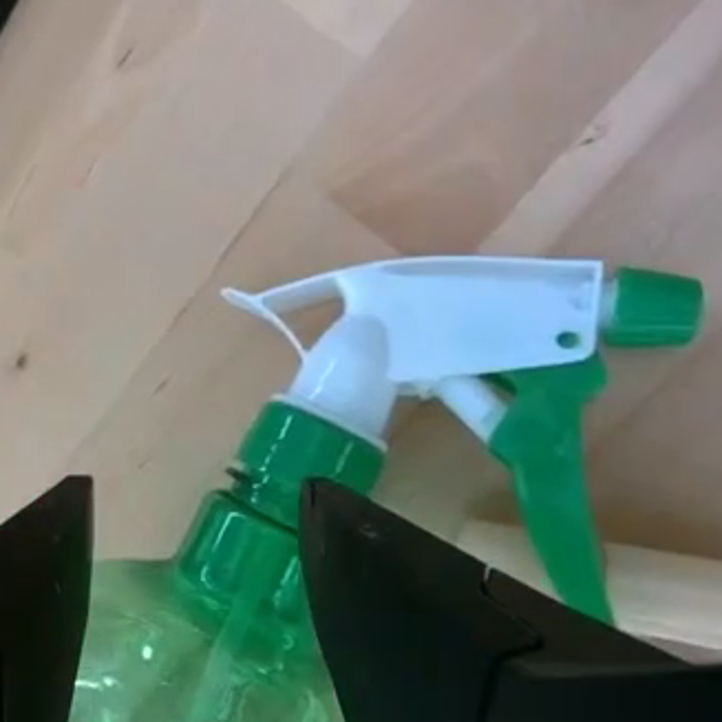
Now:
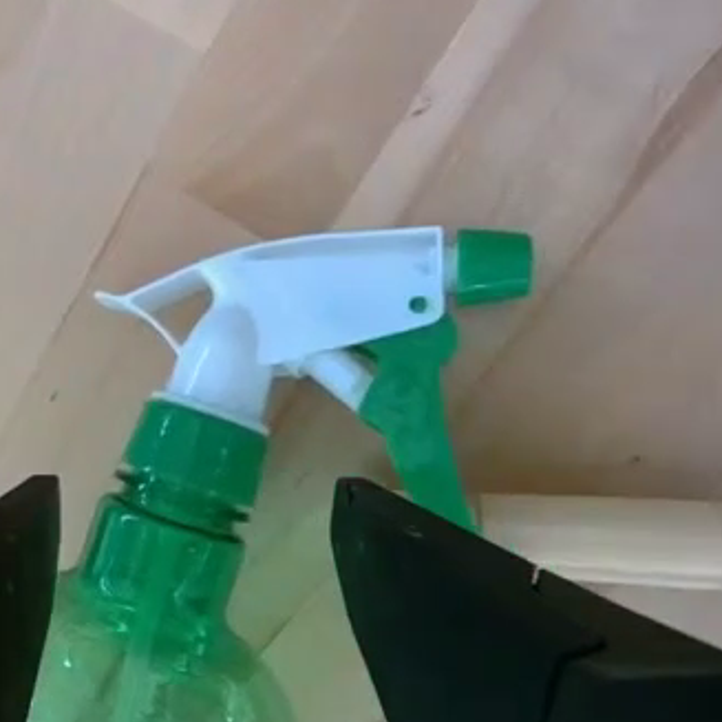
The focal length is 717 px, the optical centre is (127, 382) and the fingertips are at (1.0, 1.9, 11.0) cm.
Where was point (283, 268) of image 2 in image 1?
[425, 285]
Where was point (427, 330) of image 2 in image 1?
[573, 367]
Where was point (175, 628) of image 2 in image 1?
[267, 629]
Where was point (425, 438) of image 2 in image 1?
[557, 477]
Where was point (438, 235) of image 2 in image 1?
[597, 270]
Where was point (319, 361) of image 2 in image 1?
[451, 384]
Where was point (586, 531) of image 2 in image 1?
[717, 595]
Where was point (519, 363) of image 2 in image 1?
[665, 413]
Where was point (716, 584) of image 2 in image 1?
out of view
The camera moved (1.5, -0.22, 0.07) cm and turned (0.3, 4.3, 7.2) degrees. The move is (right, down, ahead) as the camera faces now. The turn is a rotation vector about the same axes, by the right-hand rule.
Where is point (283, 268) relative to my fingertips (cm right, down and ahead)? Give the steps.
Same point in image 1: (425, 285)
Lens distortion: small
Corrected for the turn = (425, 285) rotated by (-0.3, -4.3, -7.2) degrees = (350, 259)
Shift in x = 350 − 283 = 67 px
Pixels from centre = 350 − 127 = 223 px
Depth = (focal length × move right − pixels from centre × move ahead) / shift = (717 × 1.5 − 223 × 0.07) / 67 = (1075.5 − 15.61) / 67 = 1059.89 / 67 = 15.8 cm
Right of the camera = (x − centre x) × depth / focal length = (283 − 127) × 15.8 / 717 = 3.4 cm
Down from the camera = (y − centre y) × depth / focal length = (268 − 382) × 15.8 / 717 = -2.5 cm
From the fingertips = (right, down, depth) − fingertips = (3.4, -2.5, 15.8) − (1.0, 1.9, 11.0) = (2.4, -4.4, 4.8) cm
Is that point where the fingertips would close? no
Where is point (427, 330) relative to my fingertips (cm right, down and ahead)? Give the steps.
Same point in image 1: (573, 367)
Lens distortion: small
Corrected for the turn = (573, 367) rotated by (-0.3, -4.3, -7.2) degrees = (497, 321)
Shift in x = 497 − 427 = 70 px
Pixels from centre = 497 − 127 = 370 px
Depth = (focal length × move right − pixels from centre × move ahead) / shift = (717 × 1.5 − 370 × 0.07) / 70 = (1075.5 − 25.9) / 70 = 1049.6 / 70 = 15.0 cm
Right of the camera = (x − centre x) × depth / focal length = (427 − 127) × 15.0 / 717 = 6.3 cm
Down from the camera = (y − centre y) × depth / focal length = (330 − 382) × 15.0 / 717 = -1.1 cm
From the fingertips = (right, down, depth) − fingertips = (6.3, -1.1, 15.0) − (1.0, 1.9, 11.0) = (5.3, -3.0, 4.0) cm
Is that point where the fingertips would close? no
